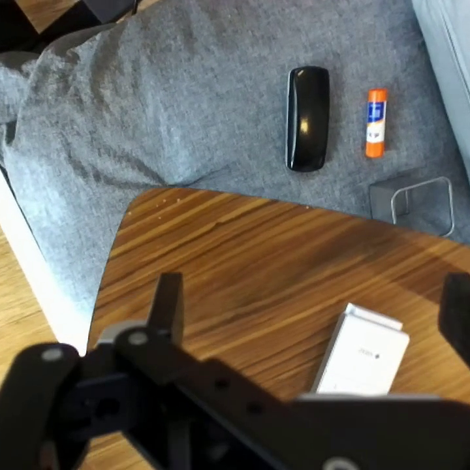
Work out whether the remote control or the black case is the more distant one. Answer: the black case
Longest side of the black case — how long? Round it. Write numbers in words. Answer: sixteen centimetres
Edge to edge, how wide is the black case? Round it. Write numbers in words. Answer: six centimetres
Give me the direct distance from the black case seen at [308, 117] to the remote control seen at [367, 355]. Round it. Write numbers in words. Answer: fifty-one centimetres
